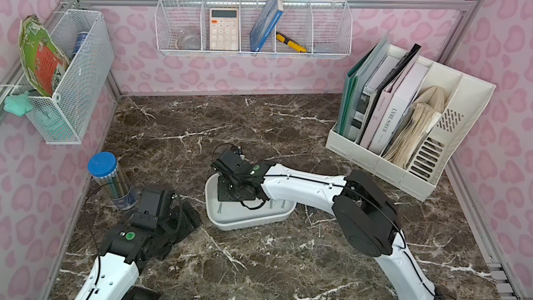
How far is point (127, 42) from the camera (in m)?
1.107
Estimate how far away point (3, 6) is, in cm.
73.5
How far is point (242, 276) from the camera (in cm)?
82.4
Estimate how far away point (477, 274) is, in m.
0.820
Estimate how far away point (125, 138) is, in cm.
110.8
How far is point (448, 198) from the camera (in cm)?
95.5
